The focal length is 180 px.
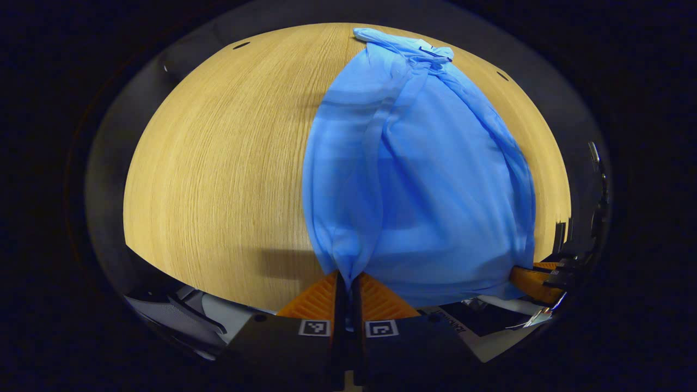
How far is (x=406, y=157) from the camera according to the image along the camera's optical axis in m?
0.15

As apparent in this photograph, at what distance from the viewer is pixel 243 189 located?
14.6cm

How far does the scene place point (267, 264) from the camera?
0.14 metres

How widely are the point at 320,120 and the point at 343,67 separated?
0.12 meters

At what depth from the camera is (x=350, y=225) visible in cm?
14.0

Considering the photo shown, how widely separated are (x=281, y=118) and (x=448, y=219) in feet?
0.67

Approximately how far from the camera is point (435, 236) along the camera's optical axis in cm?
14.2

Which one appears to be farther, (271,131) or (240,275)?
(271,131)

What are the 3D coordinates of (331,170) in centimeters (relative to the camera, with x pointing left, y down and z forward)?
(1.5, -3.0, 15.1)

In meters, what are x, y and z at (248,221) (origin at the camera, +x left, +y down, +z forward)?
(0.093, 0.023, 0.141)

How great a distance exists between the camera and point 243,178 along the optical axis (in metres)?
0.15

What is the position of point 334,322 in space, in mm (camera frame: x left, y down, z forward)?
(8, 75, 72)

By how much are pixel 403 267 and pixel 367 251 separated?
0.04m

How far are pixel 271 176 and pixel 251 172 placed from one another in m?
0.02

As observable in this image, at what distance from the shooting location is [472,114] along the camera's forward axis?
6.79 inches

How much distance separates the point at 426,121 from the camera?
16.3cm

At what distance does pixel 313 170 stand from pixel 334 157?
23 millimetres

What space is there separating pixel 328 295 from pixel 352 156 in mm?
131

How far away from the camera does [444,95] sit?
6.84 inches
